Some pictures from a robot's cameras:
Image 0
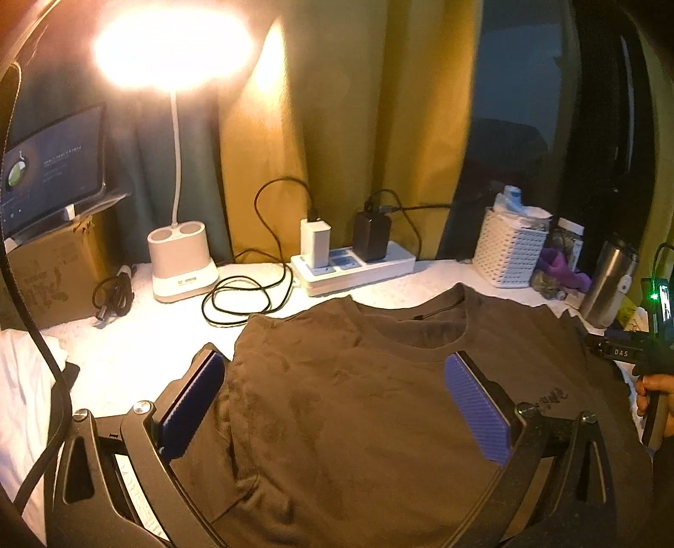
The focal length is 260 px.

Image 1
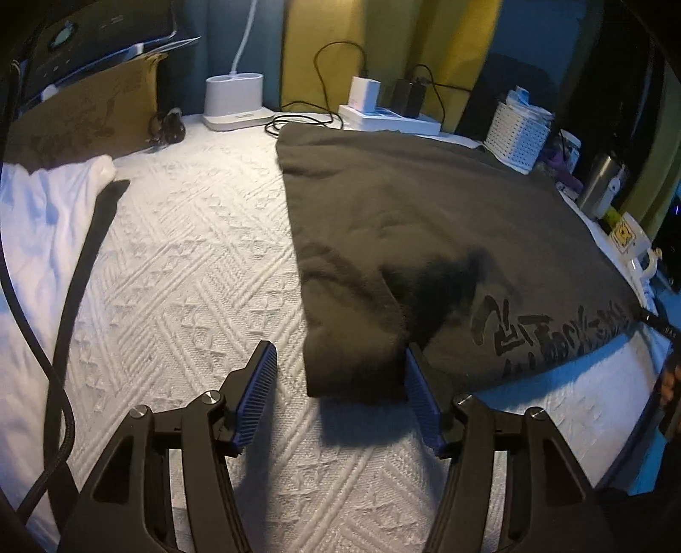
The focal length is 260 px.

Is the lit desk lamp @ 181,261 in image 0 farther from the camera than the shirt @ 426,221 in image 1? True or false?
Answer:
True.
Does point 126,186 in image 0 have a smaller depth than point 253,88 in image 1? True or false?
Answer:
True.
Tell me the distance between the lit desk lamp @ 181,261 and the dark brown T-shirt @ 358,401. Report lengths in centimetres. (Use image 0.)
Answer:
29.5 cm.
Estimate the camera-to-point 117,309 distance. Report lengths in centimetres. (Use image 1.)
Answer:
11.6 cm.
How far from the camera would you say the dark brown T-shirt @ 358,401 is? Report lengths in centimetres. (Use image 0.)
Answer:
20.9 cm.
